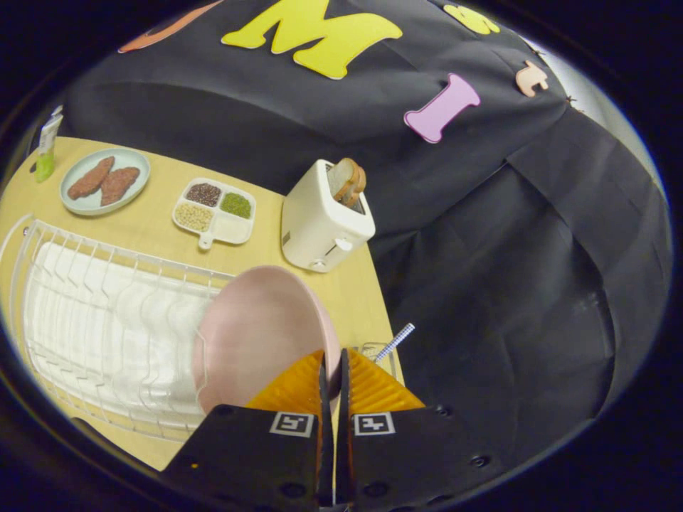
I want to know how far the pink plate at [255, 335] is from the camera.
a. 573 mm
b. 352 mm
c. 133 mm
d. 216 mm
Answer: d.
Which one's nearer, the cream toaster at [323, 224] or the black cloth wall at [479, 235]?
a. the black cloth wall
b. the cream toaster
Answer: b.
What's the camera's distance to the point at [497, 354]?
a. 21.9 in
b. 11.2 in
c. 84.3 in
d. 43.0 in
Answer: a.
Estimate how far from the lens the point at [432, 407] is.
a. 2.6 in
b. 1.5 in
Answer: a.
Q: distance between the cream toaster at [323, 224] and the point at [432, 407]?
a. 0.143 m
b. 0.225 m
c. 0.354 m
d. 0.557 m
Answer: c.
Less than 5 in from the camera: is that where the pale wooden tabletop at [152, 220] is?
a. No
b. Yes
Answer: a.
